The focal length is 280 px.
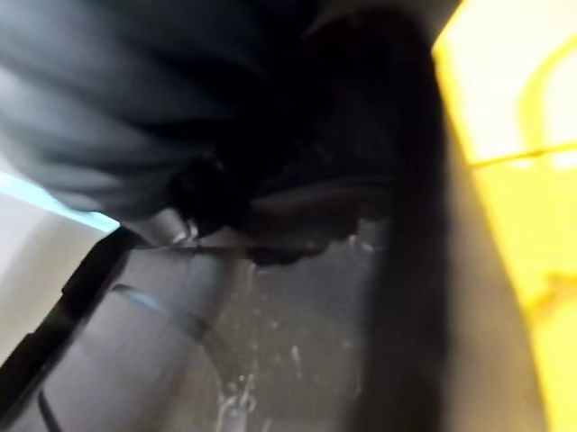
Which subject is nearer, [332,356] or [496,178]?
[332,356]

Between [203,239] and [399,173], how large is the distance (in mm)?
72

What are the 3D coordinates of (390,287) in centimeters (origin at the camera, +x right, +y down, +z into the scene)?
(3.0, 1.5, 7.4)

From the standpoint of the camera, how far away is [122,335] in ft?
0.35

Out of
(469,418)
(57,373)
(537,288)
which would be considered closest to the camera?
(469,418)

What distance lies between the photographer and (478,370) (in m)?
0.06

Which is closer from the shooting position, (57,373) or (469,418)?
(469,418)

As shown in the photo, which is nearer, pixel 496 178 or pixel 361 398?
pixel 361 398

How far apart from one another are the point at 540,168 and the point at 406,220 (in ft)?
0.16

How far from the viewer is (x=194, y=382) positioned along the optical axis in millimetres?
87

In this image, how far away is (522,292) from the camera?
0.06m

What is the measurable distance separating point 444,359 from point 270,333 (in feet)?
0.14

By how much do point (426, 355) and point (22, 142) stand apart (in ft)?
0.29

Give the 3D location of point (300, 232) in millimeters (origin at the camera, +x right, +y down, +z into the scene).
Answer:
(8, 1, 93)

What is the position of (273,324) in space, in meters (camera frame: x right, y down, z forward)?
(0.000, 0.028, 0.083)

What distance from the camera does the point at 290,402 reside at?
0.230 ft

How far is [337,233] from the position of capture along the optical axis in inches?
3.42

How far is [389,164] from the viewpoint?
0.279ft

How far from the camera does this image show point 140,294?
0.383 feet

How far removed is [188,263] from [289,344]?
0.06 metres

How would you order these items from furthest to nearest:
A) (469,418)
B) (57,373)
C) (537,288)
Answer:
(57,373), (537,288), (469,418)

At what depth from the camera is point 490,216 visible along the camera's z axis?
70 millimetres
